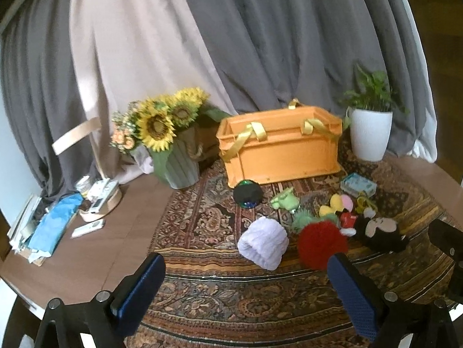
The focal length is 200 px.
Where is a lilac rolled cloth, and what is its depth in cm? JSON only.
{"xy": [264, 243], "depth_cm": 27.9}
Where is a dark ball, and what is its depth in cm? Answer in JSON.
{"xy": [247, 194], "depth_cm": 40.4}
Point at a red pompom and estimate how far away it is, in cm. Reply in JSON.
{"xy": [321, 245], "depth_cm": 26.6}
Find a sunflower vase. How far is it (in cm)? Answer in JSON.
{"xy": [179, 161], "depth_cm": 50.4}
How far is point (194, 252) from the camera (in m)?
0.355
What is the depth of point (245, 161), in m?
0.467
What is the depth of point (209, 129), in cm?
63.7
